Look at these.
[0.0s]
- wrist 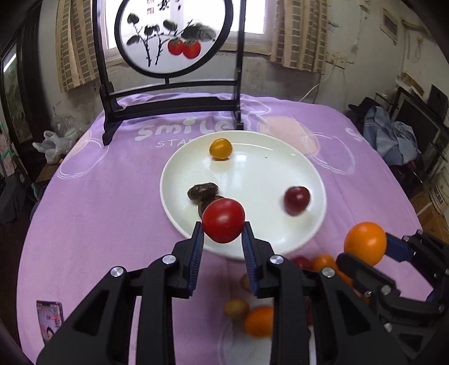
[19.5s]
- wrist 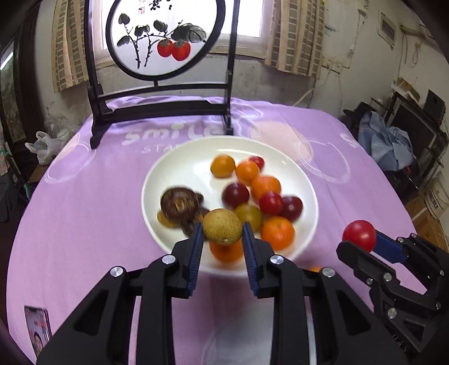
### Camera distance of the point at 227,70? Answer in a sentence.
I'd estimate 12.6 in.

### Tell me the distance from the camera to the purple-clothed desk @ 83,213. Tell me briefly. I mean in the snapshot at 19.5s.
Estimated at 8.4 in.

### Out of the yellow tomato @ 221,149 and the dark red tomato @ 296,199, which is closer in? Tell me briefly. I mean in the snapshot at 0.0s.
The dark red tomato, it seems.

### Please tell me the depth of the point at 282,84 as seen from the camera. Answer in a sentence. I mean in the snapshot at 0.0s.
The camera is 36.1 in from the point at 282,84.

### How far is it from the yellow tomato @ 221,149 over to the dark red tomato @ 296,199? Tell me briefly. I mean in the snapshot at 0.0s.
Around 6.1 in.

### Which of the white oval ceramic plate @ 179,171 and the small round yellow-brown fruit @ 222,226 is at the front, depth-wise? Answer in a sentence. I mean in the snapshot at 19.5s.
It's the small round yellow-brown fruit.

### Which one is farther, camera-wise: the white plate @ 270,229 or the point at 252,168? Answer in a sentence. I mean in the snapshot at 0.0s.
The point at 252,168 lies farther out.

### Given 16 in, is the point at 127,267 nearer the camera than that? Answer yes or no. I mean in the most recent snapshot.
Yes

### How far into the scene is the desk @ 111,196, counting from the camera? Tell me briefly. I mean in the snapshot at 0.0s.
Roughly 10.0 in from the viewpoint.

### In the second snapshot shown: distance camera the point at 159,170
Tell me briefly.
Looks like 10.3 in.

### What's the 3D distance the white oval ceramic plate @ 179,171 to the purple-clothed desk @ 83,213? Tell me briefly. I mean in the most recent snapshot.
About 7.2 in.

